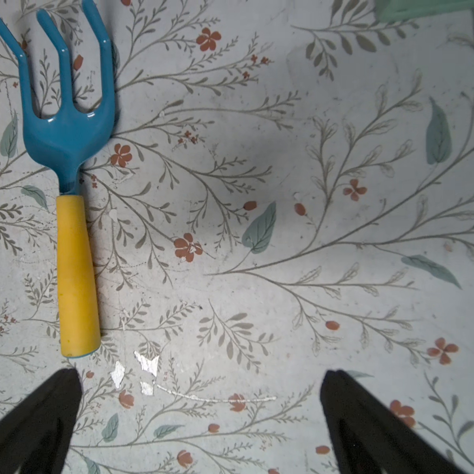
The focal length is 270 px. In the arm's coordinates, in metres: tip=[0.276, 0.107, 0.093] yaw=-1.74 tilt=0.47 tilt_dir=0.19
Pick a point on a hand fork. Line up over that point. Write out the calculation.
Hand fork: at (63, 139)
Spot straight below the gripper: (229, 307)
Offset right in the image ≈ -0.117 m
Offset up in the image ≈ 0.109 m
Image right, in the arm's axes = (cos(yaw), sin(yaw)) = (cos(-1.74), sin(-1.74)) = (-0.168, -0.986)
Image up, in the arm's axes = (-sin(yaw), cos(yaw)) = (0.986, -0.168)
Move = offset right × image right + offset up × image up = -0.117 × (-0.168, -0.986) + 0.109 × (0.986, -0.168) = (0.127, 0.097) m
Target = tip + move = (0.276, 0.107) + (0.127, 0.097) = (0.403, 0.204) m
Length of the move = √(0.127² + 0.097²) = 0.160 m
Lined up already (within 0.02 m)? 0.160 ≥ 0.02, so no
